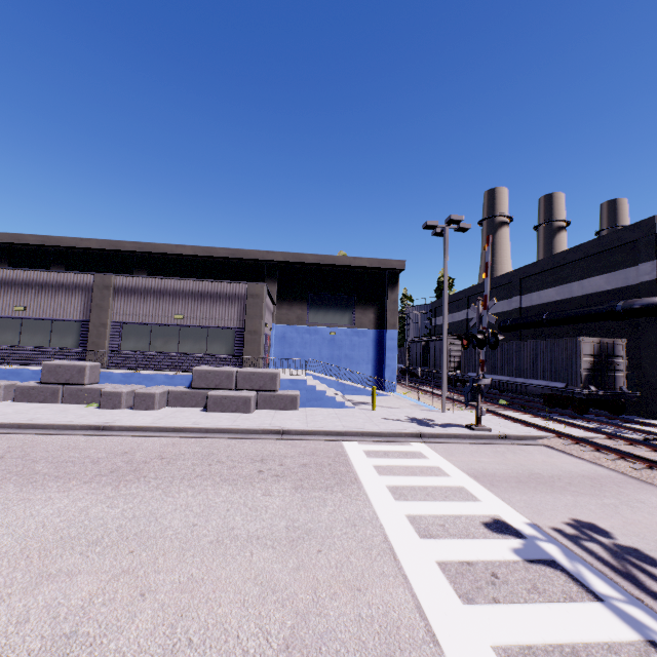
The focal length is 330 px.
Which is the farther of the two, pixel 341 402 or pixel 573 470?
pixel 341 402

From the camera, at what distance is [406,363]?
4372 cm

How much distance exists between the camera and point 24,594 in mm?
3844

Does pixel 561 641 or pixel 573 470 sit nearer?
pixel 561 641

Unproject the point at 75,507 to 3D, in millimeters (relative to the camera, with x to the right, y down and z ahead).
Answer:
(-4574, 3238, 5938)

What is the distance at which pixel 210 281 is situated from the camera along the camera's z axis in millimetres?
18141

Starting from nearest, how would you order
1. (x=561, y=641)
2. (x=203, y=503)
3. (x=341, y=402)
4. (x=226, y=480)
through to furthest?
(x=561, y=641) → (x=203, y=503) → (x=226, y=480) → (x=341, y=402)

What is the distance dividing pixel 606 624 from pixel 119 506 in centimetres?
740

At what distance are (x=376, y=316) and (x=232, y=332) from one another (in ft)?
42.9

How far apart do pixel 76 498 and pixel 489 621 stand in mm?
7135

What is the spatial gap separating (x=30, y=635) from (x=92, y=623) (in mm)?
535

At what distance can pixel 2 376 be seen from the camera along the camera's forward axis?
603 inches

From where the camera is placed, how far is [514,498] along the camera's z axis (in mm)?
7184

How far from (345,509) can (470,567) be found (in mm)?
2342

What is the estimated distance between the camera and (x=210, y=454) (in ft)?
30.5

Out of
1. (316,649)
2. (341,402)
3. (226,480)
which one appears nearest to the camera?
(316,649)

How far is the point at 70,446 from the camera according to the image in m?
9.48

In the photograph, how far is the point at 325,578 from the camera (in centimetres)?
435

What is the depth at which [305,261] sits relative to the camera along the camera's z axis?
26.1 metres

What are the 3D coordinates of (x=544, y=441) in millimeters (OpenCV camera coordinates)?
(7919, 4157, 12039)

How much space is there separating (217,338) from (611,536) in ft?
55.4

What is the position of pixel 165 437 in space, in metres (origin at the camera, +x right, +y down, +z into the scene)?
(-5.34, 3.59, 10.78)
